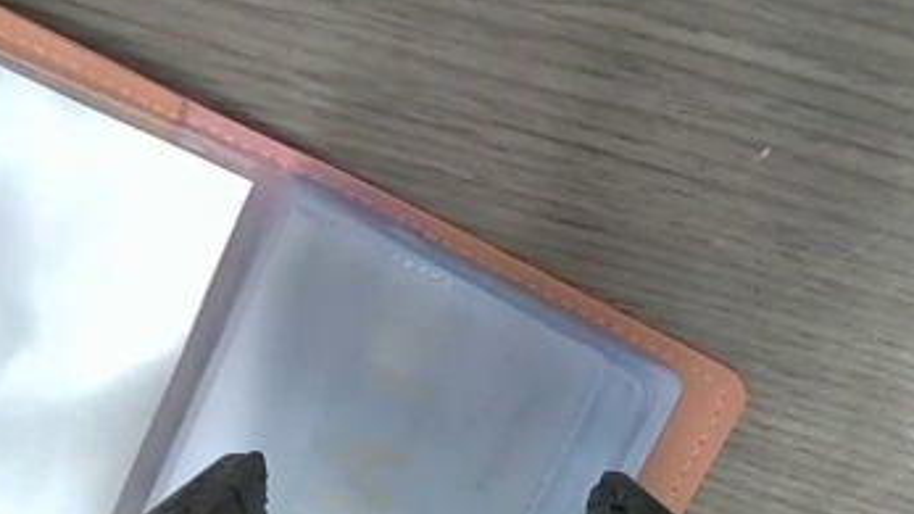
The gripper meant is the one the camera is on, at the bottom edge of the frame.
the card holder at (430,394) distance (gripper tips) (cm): 3
